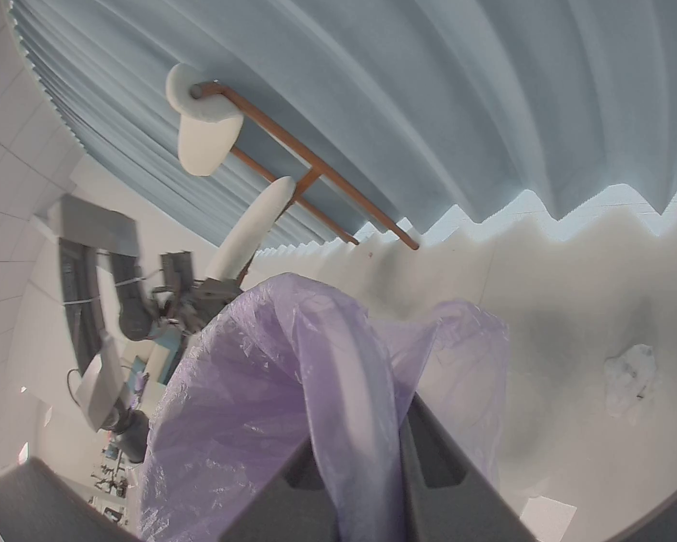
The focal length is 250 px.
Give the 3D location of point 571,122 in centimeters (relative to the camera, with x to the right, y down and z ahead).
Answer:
(37.7, -25.1, 25.6)

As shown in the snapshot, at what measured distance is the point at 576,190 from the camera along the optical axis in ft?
1.113

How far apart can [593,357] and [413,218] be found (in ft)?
1.885

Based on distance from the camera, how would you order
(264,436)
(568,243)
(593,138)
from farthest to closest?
(568,243)
(593,138)
(264,436)

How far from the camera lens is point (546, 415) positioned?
0.936ft

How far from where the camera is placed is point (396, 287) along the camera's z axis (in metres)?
0.754

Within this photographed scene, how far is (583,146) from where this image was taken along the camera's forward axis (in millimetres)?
278

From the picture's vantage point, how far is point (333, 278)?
1087mm

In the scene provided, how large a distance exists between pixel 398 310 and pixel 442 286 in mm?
148

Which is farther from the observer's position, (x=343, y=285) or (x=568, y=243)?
(x=343, y=285)

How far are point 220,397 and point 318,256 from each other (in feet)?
3.885

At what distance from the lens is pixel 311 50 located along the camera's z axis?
0.421 meters

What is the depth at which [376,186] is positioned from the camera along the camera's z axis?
0.689 m

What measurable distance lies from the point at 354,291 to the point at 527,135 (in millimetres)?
731

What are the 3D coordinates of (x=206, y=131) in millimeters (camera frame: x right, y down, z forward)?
(-424, -423, 673)

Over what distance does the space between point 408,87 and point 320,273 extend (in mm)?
935

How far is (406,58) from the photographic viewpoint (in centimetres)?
33.2

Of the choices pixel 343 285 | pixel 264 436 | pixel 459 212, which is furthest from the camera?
pixel 343 285

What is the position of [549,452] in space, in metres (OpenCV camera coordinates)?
(0.322, 0.297, 0.248)

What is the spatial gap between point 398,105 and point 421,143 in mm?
91

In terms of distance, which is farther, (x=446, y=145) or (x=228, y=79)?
(x=228, y=79)

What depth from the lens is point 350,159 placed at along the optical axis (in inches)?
23.17
